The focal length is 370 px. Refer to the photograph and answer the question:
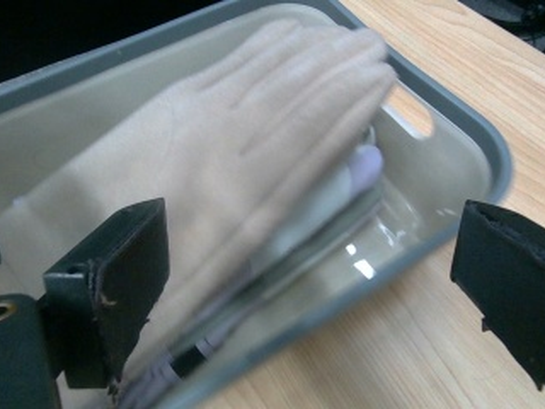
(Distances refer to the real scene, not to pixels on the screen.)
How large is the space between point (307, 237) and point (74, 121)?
0.161m

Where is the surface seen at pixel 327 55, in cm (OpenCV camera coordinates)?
(2.4, -6.4, 15.8)

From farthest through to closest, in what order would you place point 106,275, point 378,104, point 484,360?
point 484,360 > point 378,104 > point 106,275

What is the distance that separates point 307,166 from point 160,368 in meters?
0.126

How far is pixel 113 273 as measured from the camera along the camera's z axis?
0.068 meters

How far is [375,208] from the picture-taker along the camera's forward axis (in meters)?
0.233

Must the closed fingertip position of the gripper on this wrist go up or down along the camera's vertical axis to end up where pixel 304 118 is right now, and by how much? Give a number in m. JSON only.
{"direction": "up", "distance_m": 0.042}

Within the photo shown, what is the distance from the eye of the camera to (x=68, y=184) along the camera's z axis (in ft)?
0.537

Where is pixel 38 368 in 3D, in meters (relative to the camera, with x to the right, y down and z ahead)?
(-0.032, 0.023, 0.050)

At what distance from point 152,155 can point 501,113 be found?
272 mm

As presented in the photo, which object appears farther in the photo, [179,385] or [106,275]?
[179,385]

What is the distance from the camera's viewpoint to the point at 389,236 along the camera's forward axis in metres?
0.239

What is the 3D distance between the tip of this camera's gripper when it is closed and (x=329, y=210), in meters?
0.077

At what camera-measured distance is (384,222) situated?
24.3 centimetres

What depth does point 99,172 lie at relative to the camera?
0.533 feet

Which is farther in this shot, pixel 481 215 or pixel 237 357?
pixel 237 357

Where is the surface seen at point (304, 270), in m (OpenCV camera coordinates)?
(0.019, 0.040, 0.224)

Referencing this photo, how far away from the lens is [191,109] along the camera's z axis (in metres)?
0.159

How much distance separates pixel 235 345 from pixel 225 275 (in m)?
0.078

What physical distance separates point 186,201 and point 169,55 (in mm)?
125

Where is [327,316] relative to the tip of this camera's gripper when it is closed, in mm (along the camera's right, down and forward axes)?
(11, 32, 21)

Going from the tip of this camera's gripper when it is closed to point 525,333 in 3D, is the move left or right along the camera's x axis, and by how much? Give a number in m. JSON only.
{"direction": "right", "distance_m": 0.041}

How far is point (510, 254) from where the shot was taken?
0.246 feet

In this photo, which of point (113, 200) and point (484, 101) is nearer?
point (113, 200)

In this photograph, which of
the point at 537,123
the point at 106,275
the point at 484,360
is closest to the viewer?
the point at 106,275

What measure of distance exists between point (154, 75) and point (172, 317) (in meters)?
0.158

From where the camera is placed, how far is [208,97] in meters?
0.159
